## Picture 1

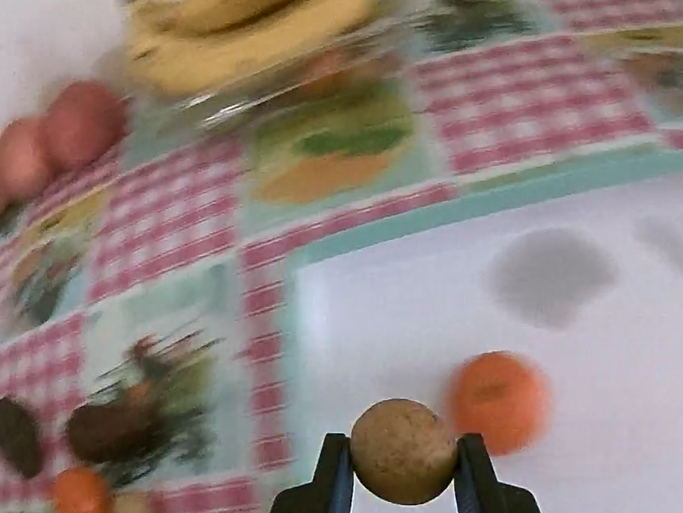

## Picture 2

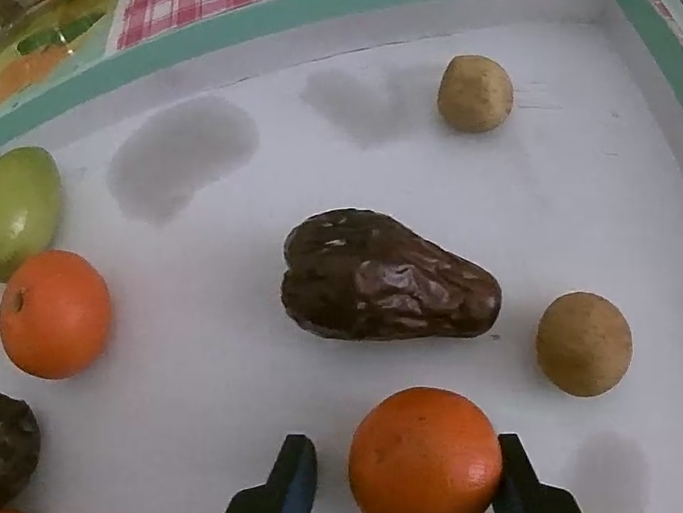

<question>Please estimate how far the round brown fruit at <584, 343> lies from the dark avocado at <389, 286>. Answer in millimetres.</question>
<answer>48 millimeters</answer>
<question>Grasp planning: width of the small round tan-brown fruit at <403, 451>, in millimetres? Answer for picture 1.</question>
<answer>24 millimeters</answer>
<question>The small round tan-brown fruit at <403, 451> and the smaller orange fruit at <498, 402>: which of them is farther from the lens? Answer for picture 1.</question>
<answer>the smaller orange fruit</answer>
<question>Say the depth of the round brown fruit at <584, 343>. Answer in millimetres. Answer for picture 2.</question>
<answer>111 millimeters</answer>
